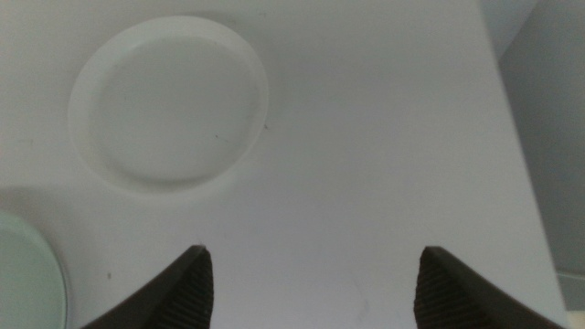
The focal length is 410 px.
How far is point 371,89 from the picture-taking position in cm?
39.6

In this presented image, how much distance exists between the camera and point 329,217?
360 mm

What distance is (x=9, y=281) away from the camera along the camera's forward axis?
36.3cm

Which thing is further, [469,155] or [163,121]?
[163,121]

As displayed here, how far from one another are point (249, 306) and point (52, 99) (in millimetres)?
288

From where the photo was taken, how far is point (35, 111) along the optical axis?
41.8 centimetres

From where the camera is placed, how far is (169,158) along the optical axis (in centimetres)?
38.8

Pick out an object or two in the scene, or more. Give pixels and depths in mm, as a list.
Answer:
- white bowl (169,102): 407 mm
- green bowl (27,274): 363 mm

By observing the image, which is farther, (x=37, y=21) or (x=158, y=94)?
(x=37, y=21)

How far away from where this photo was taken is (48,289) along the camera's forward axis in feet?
1.173

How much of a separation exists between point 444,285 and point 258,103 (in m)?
0.318

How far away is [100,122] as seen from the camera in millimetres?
406

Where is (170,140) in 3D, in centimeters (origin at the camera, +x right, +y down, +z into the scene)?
(-11.6, -2.2, 39.4)

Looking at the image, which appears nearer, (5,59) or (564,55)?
(5,59)

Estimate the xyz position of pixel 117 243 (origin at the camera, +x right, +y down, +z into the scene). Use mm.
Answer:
(-155, 71, 368)

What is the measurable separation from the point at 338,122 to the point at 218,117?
11.4 centimetres

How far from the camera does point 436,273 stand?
0.103 m

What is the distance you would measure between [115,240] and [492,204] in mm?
329
